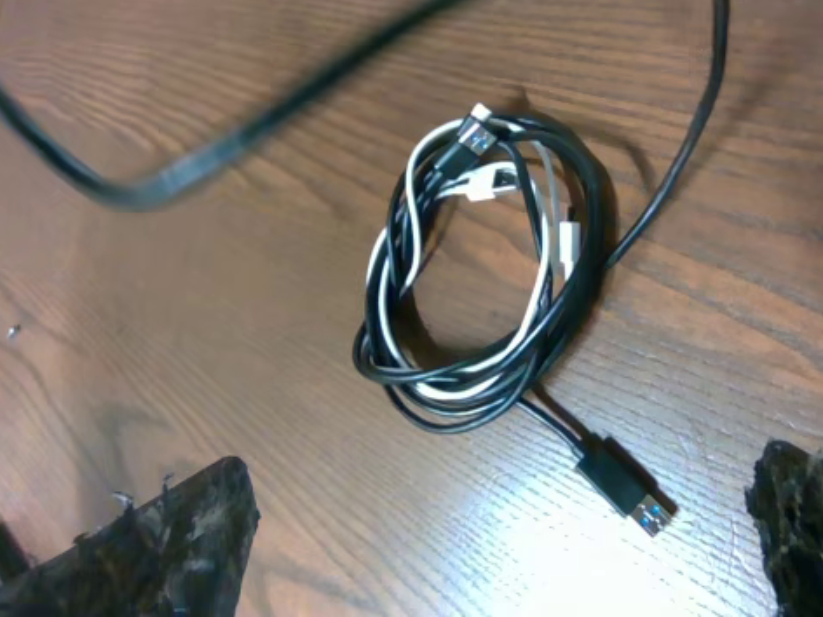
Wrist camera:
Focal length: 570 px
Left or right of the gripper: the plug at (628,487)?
The answer is right.
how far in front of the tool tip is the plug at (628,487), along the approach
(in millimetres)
It's 102 mm.
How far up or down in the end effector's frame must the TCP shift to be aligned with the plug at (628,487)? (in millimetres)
It's 89 mm down.
